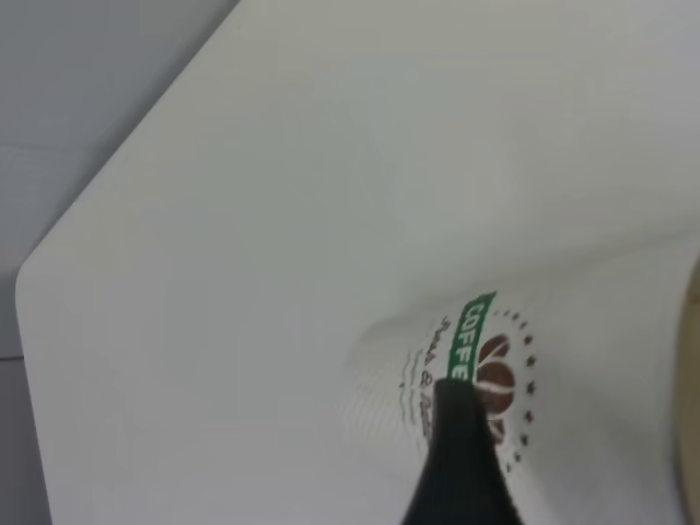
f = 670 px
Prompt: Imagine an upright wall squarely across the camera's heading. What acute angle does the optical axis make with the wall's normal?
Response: Approximately 47°.

